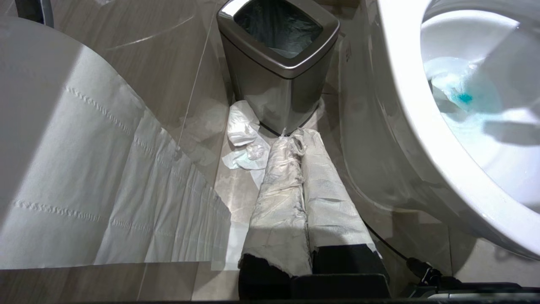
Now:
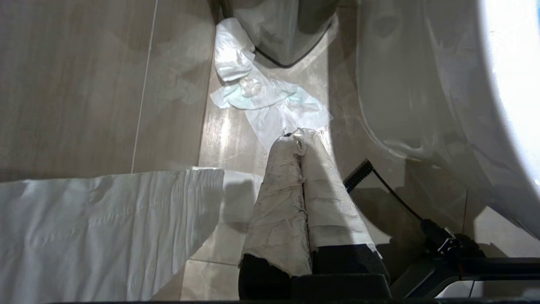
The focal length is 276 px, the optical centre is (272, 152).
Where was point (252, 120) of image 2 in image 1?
[256, 178]
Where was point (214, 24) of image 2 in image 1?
[228, 106]
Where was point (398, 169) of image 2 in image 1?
[385, 220]
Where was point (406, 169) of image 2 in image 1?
[392, 221]
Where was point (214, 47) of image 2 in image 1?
[228, 122]
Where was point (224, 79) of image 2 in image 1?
[235, 144]
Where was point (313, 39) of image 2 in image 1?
[305, 117]
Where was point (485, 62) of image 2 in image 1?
[398, 106]
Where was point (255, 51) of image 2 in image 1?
[259, 124]
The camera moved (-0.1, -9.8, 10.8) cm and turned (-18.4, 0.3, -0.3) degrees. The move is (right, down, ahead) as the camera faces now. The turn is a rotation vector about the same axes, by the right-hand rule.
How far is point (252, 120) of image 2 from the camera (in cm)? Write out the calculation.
In image 1: (256, 178)
Lens distortion: small
With the camera's turn undone = (256, 178) rotated by (18.4, -0.3, 0.3) degrees = (254, 88)
Parallax in y = 88 - 120 = -32 px
Pixels from centre = 88 - 152 = -64 px
Depth = (focal length · move down - pixels from centre · move ahead) / parallax = (276 · (-9.8) - (-64) · 10.8) / (-32) = (-2704.8 - (-691.2)) / (-32) = -2013.6 / (-32) = 62.9 cm
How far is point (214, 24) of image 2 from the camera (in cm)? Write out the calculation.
In image 1: (228, 106)
Lens distortion: small
With the camera's turn undone = (228, 106) rotated by (18.4, -0.3, 0.3) degrees = (222, 6)
Parallax in y = 6 - 24 = -18 px
Pixels from centre = 6 - 152 = -146 px
Depth = (focal length · move down - pixels from centre · move ahead) / parallax = (276 · (-9.8) - (-146) · 10.8) / (-18) = (-2704.8 - (-1576.8)) / (-18) = -1128 / (-18) = 62.7 cm
